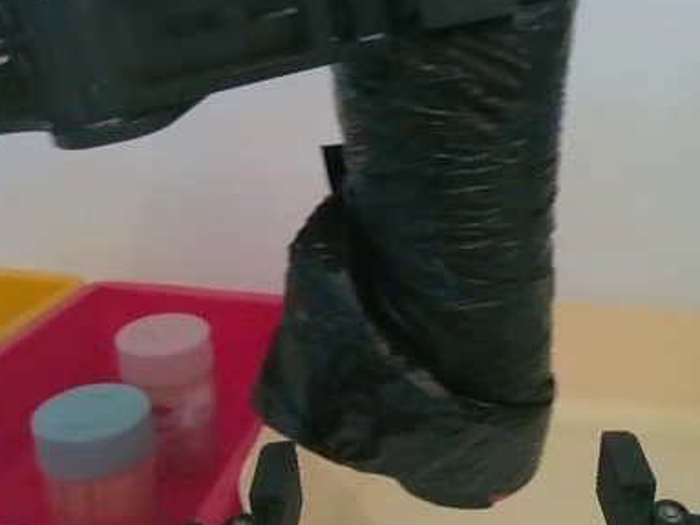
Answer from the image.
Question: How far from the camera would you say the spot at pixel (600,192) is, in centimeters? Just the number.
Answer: 50.0

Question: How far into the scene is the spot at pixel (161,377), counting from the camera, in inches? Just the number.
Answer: 15.3

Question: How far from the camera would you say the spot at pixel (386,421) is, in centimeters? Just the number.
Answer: 16.7

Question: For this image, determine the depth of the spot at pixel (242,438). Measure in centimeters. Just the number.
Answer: 45.0

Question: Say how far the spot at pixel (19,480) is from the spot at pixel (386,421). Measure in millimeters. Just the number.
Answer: 323

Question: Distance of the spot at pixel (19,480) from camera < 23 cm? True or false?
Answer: false

